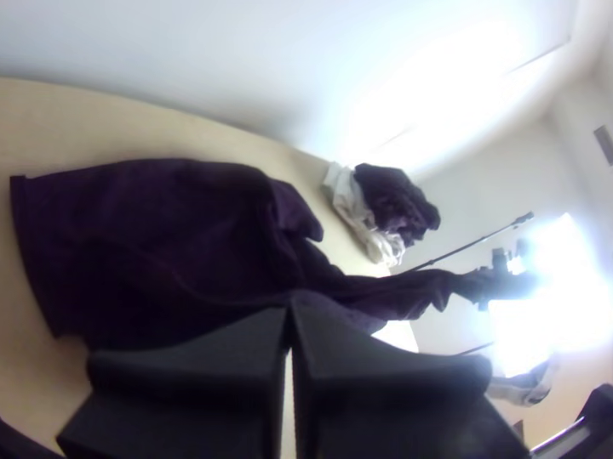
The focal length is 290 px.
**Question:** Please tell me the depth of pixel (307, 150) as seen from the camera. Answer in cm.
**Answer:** It's 104.1 cm away.

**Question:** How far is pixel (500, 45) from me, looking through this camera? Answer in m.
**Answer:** Approximately 0.700 m.

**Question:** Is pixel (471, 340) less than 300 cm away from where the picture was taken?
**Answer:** yes

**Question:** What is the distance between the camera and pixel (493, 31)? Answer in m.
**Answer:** Close to 0.624 m.

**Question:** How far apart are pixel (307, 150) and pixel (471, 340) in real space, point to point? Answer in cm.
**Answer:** Roughly 147.8 cm.

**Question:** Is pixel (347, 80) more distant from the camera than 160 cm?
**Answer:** no

